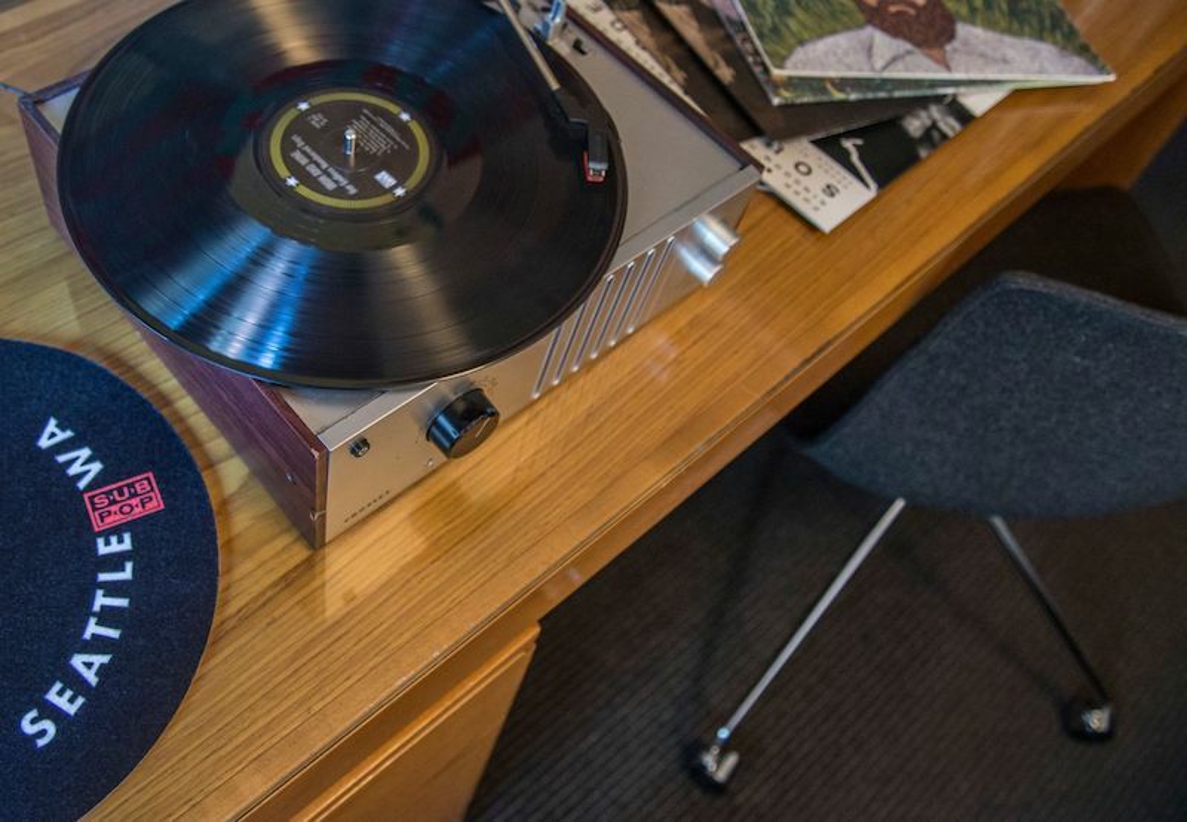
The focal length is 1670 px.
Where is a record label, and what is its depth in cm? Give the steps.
Position in the image: (349, 150)
Opposite edges: (266, 144), (433, 156)
Size in the image = √((433 - 266)² + (156 - 144)²) = 167 px
Physical size ≈ 9.4 cm
Distance from the camera = focal length × physical size / size in the image = 1670 × 9.4 / 167 = 94.0 cm
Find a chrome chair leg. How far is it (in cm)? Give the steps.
Position in the image: (715, 751)
Opposite edges: (701, 781), (899, 499)
Size in the image = √((899 - 701)² + (781 - 499)²) = 345 px
Physical size ≈ 33.6 cm
Distance from the camera = focal length × physical size / size in the image = 1670 × 33.6 / 345 = 162.6 cm
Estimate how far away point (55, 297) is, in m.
1.03
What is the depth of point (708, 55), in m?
1.18
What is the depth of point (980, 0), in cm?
130.4
